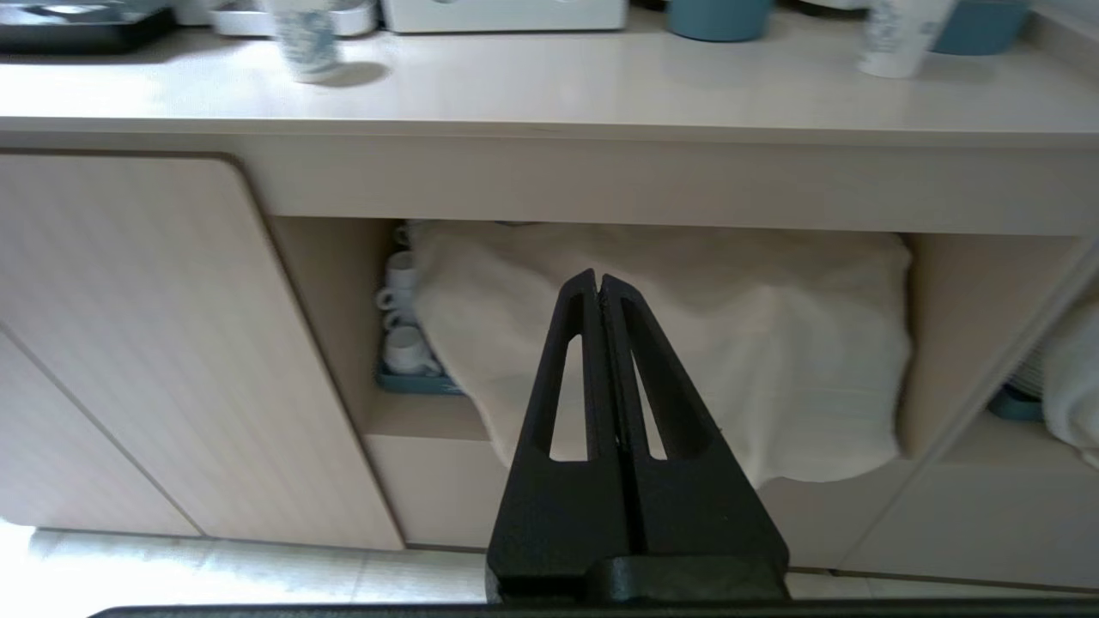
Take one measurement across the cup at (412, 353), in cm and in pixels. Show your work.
Real size ≈ 7.5 cm
Edges: (412, 326), (412, 374)
Apparent size = 374 - 326 = 48 px
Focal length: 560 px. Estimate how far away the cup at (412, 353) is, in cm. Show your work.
Distance from the camera = focal length × real size / apparent size = 560 × 7.5 / 48 = 87.5 cm
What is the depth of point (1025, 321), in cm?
60.3
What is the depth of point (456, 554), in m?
1.10
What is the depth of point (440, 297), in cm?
81.4
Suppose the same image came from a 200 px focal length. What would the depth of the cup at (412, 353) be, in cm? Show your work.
Distance from the camera = focal length × real size / apparent size = 200 × 7.5 / 48 = 31.2 cm
